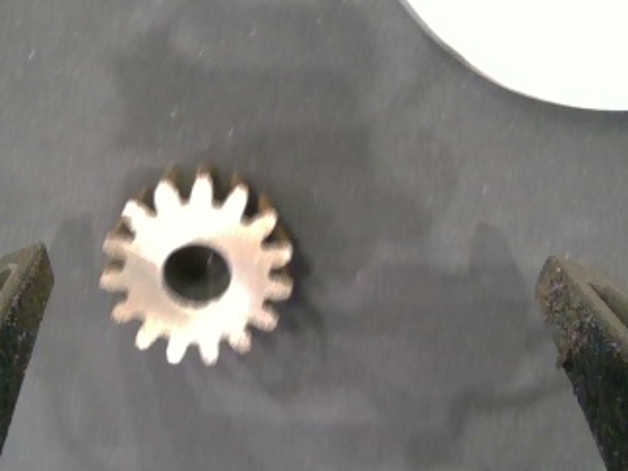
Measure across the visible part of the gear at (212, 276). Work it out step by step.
True size ≈ 3.8 cm
Endpoints: (114, 230), (269, 303)
Size in pixels = √((269 − 114)² + (303 − 230)²) = 171 px
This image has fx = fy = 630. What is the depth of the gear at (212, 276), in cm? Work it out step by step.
Distance from the camera = focal length × true size / size in pixels = 630 × 3.8 / 171 = 14.0 cm
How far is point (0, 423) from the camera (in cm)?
9.9
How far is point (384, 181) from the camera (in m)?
0.16
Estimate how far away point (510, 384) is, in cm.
17.9
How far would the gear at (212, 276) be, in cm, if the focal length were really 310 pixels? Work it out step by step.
Distance from the camera = focal length × true size / size in pixels = 310 × 3.8 / 171 = 6.9 cm
